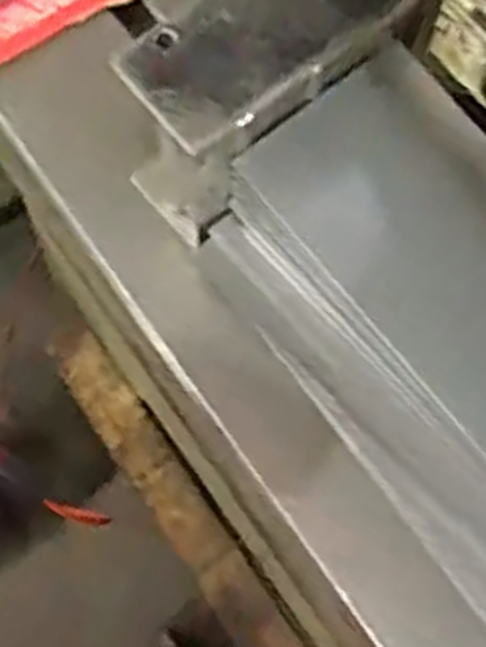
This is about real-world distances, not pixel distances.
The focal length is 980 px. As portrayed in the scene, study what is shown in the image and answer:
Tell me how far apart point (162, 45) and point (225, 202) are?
0.099 meters

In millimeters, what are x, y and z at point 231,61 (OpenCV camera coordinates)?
(-6, -138, 509)

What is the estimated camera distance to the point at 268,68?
0.509 meters

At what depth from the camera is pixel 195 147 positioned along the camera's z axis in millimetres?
486

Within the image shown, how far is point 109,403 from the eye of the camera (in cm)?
134.5

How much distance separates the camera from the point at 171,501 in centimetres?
130.4

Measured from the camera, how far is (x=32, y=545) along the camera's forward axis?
142.1cm

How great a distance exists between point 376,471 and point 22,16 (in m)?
0.379

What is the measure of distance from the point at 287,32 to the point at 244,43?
0.024m

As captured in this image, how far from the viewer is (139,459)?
1.329 meters

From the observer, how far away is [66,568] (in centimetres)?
146.7

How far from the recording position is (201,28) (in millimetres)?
503

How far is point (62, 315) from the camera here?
154.1cm

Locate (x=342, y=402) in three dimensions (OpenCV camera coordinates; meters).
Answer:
(0.056, 0.044, 0.551)

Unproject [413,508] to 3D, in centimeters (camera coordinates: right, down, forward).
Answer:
(9.4, 10.1, 54.4)
